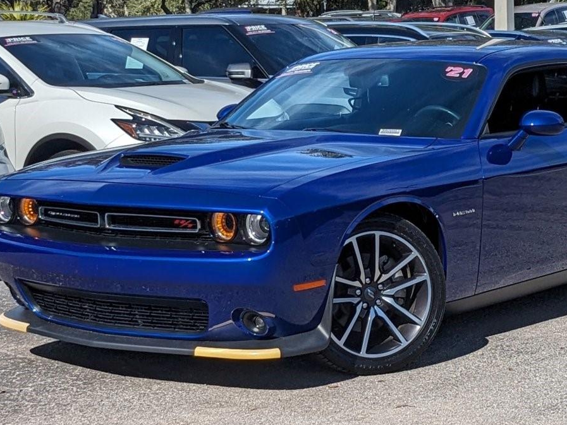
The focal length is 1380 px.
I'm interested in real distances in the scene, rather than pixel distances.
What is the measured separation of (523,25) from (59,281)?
75.5ft

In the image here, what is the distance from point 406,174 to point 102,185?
1.33 metres

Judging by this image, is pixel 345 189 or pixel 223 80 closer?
pixel 345 189

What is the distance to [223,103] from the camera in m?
10.6

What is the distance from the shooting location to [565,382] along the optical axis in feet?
19.2

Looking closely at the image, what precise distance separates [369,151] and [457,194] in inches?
17.7

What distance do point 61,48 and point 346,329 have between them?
5.69 metres

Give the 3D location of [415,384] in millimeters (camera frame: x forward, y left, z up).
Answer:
(5903, -563, -733)

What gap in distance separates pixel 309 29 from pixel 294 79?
5.97m

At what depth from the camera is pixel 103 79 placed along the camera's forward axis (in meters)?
10.8

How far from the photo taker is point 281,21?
43.7 feet

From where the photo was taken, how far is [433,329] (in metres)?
6.15

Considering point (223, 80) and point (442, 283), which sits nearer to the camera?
point (442, 283)

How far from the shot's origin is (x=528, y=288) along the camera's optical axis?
6.85 metres

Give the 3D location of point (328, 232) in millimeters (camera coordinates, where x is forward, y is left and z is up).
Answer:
(5687, -184, -83)

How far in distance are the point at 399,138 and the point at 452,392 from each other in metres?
1.40

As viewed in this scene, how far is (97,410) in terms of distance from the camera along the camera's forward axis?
5625 mm

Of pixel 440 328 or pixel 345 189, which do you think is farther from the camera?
pixel 440 328

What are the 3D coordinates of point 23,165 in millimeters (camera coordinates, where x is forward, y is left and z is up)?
(10218, 1892, 347)

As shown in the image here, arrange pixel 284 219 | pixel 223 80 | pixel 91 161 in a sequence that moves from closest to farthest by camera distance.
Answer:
pixel 284 219
pixel 91 161
pixel 223 80

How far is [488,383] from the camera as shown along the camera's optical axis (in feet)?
19.3

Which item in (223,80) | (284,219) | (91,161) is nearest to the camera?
(284,219)

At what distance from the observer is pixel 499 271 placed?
658 cm
